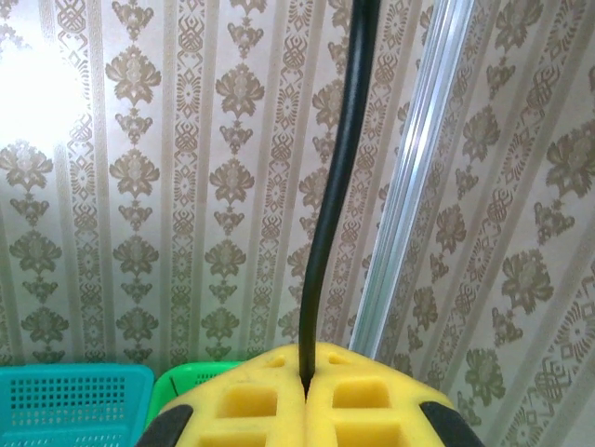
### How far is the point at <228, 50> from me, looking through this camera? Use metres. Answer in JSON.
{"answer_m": 0.492}

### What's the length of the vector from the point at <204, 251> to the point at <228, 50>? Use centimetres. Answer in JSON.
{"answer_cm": 30.8}

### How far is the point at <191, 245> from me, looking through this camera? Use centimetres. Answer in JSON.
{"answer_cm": 59.1}

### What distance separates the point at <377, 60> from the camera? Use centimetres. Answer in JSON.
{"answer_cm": 53.9}

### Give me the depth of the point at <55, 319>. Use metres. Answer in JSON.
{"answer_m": 0.590}

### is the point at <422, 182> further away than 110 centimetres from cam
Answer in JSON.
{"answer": false}

